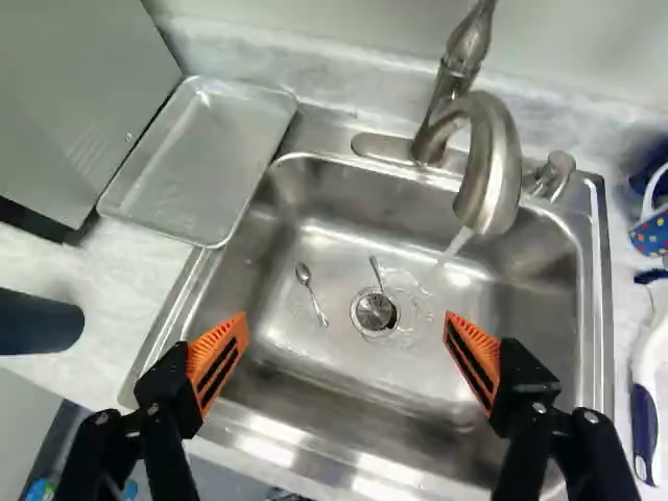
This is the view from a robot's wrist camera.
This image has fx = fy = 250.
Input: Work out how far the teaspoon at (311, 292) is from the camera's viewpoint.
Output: Approx. 58.4 centimetres.
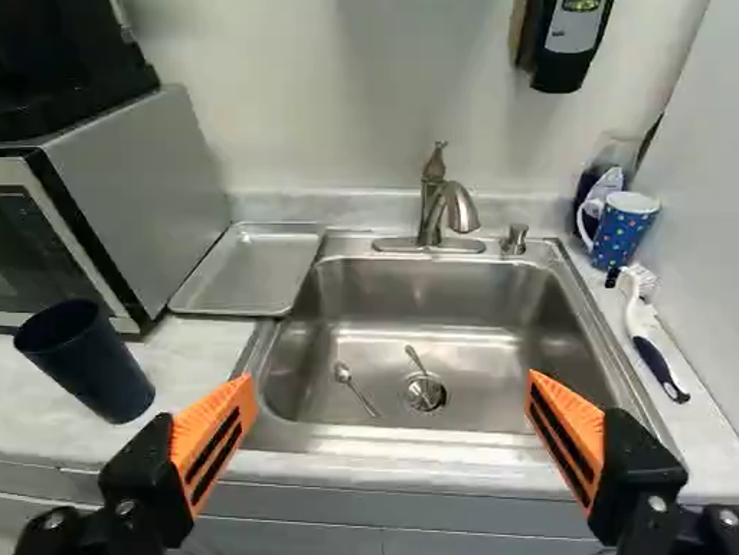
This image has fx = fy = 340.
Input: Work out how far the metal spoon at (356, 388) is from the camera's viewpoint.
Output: Approx. 75.5 centimetres.
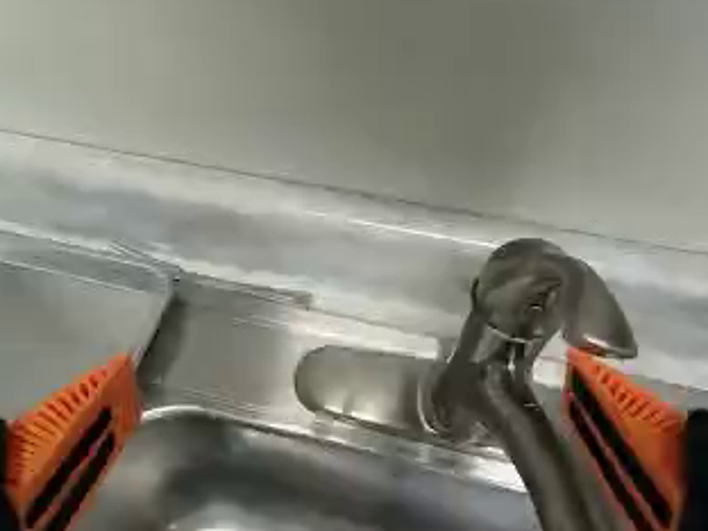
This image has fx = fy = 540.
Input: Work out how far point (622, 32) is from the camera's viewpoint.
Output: Approx. 25.9 centimetres.
